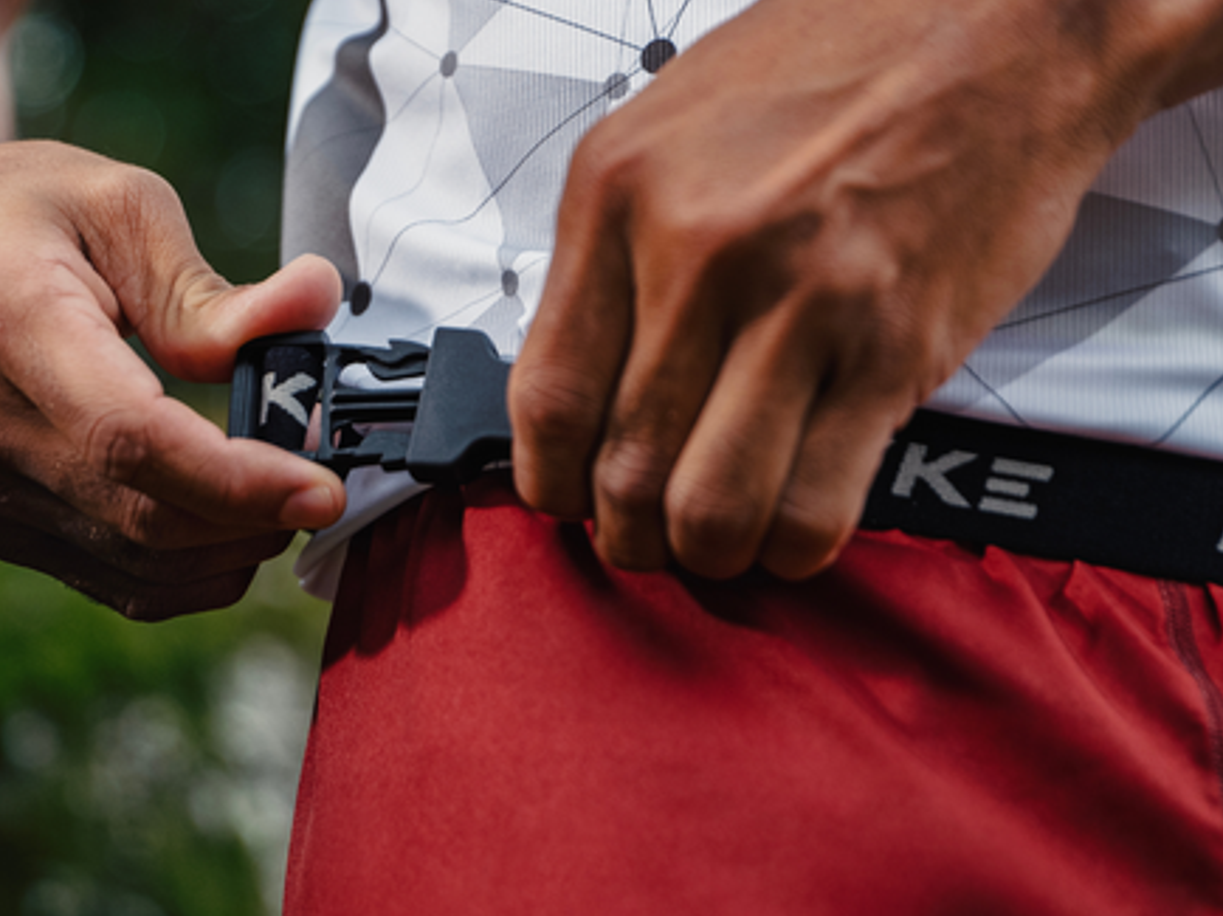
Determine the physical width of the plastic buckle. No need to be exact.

~24 mm

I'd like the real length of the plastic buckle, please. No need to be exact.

~55 mm

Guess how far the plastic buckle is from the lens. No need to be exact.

~382 mm

